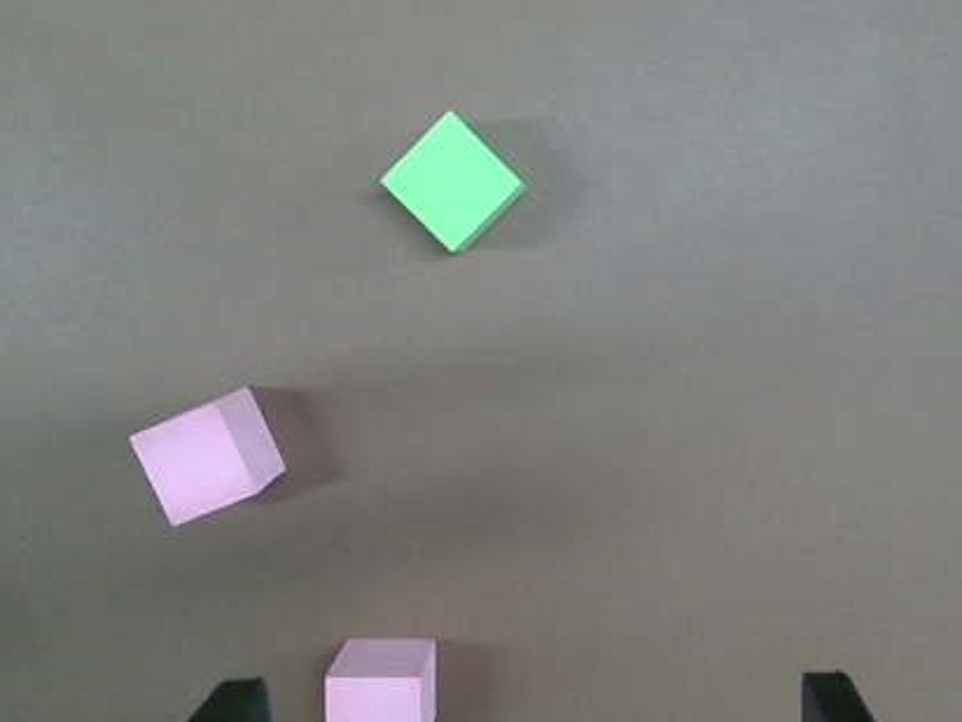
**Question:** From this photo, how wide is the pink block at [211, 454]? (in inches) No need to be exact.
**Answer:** That'd be about 3 inches.

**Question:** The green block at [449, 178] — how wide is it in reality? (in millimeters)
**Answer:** I'd say 66 millimeters.

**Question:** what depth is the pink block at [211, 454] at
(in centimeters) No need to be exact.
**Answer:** The camera is 56 centimeters from the pink block at [211, 454].

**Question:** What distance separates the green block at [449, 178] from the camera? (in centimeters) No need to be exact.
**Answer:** Approximately 54 centimeters.

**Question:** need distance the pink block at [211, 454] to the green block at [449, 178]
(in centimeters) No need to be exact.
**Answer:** Just about 22 centimeters.

